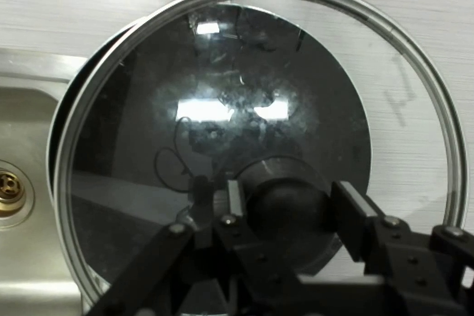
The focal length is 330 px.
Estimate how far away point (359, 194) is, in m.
0.15
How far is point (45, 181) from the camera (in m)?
0.53
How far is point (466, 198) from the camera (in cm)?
20.9
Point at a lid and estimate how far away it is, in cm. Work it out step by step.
Pixel: (239, 83)
Opposite edges: (56, 167), (444, 87)
Size in the image = sqrt((444 - 56)^2 + (167 - 87)^2) = 396 px
Actual size ≈ 23.6 cm
Depth = focal length * actual size / size in the image = 330 * 23.6 / 396 = 19.7 cm
